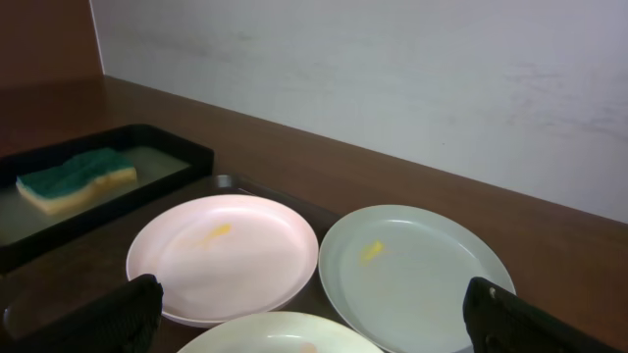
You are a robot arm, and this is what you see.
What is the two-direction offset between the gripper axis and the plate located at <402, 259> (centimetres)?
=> right 10.0 centimetres / down 16.0 centimetres
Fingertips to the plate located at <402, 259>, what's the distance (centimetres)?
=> 28.3 centimetres
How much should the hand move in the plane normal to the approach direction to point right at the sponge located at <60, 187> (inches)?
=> left 11.7 inches / down 3.8 inches
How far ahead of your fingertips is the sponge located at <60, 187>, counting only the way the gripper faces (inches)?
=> 10.2 inches
